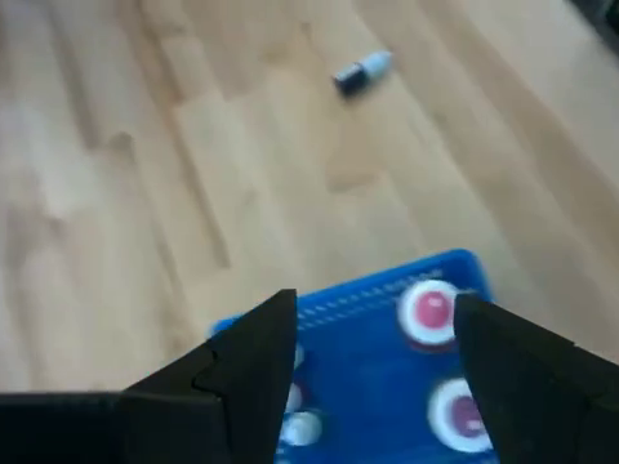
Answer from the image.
[request] Which is farther from the spot the photo was taken from, the spot at pixel 587,97 or the spot at pixel 31,273?
[reply] spot at pixel 31,273
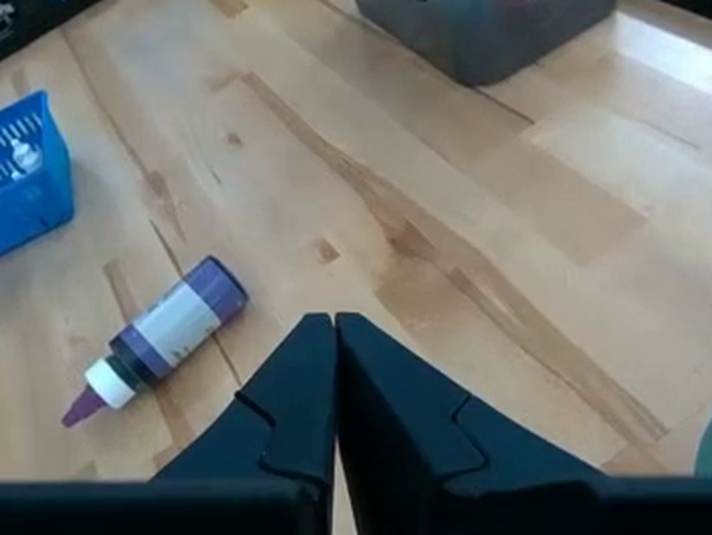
[request] Which is farther from the spot the photo was taken from, the spot at pixel 139,68 or the spot at pixel 635,227?
[reply] spot at pixel 139,68
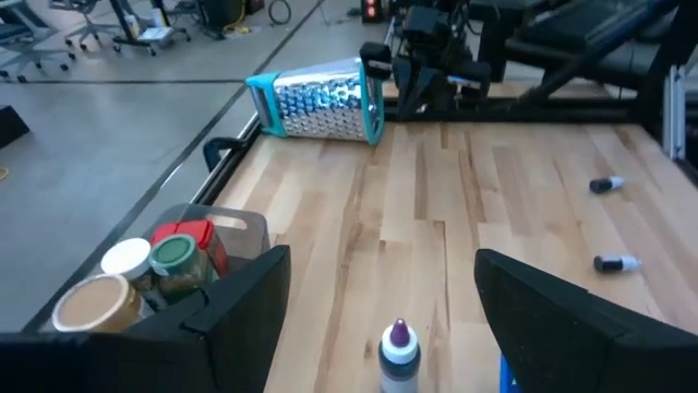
[request] Which is farther from the spot the photo was taken from, the spot at pixel 676,158 or the spot at pixel 105,272?
[reply] spot at pixel 676,158
